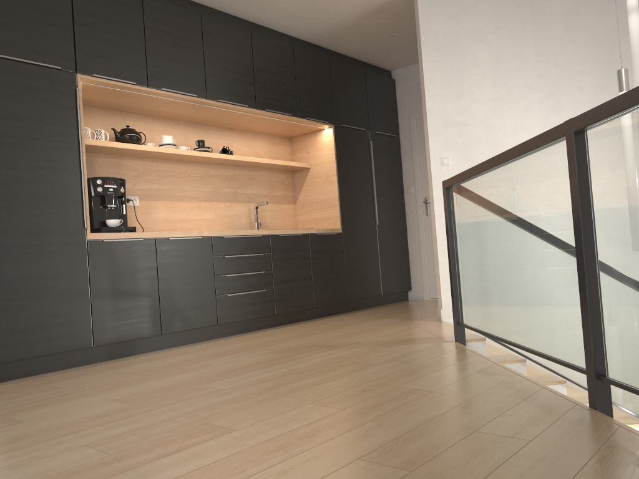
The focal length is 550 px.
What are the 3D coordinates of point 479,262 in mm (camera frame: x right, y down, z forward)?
(861, 123, 2978)

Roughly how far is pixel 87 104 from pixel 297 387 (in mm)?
2934

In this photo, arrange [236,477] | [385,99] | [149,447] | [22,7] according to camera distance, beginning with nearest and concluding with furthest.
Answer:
[236,477]
[149,447]
[22,7]
[385,99]

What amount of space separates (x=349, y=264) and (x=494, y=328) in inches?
111

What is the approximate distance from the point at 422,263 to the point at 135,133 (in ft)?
11.4

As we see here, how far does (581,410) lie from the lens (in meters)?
1.89

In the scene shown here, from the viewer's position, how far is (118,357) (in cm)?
373

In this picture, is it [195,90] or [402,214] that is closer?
[195,90]

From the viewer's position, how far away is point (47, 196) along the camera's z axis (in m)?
3.41

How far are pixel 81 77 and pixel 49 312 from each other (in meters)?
1.54

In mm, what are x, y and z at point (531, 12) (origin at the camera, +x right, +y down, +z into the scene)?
(1729, -1856, 4516)

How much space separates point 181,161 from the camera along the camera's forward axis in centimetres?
488

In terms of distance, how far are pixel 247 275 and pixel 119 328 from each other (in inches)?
46.6

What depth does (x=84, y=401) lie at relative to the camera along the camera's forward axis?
2.55 m

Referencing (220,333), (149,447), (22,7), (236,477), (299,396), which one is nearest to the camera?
(236,477)

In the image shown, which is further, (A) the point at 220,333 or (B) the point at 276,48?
(B) the point at 276,48

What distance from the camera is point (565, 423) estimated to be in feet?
5.80

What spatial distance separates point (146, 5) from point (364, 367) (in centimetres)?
305

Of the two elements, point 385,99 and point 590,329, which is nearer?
point 590,329

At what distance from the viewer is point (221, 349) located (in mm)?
3797

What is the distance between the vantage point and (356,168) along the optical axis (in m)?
5.79

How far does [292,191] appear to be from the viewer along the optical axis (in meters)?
5.91

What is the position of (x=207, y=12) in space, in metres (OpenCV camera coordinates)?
(-0.92, -1.86, 4.53)
